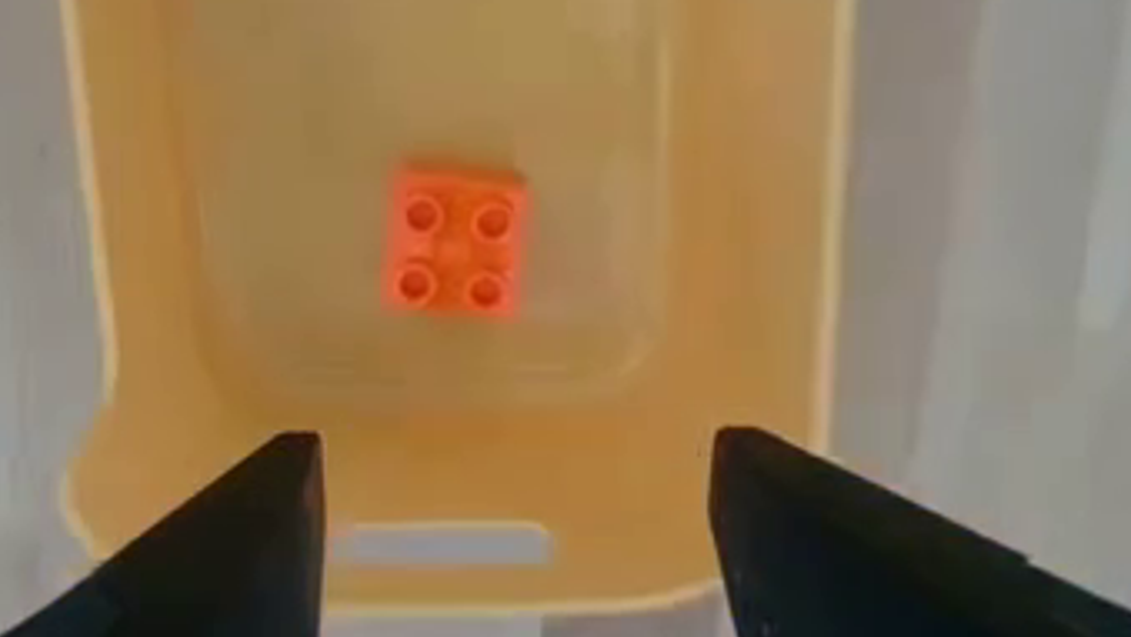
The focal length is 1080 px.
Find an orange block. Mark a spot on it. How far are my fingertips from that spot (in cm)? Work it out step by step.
Where the fingertips would meet: at (519, 488), depth ≈ 10.9 cm
Orange block: at (458, 238), depth ≈ 25.2 cm
Ahead = object depth - fingertip depth = 25.2 - 10.9 = 14.3 cm
Right of the fingertips ≈ 0.0 cm
Down from the fingertips ≈ -3.4 cm
Distance = √(ahead² + right² + down²) = √(14.3² + 0.0² + (-3.4)²) = 14.7 cm
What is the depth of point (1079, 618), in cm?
6.7
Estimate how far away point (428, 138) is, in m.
0.26
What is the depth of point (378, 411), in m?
0.28
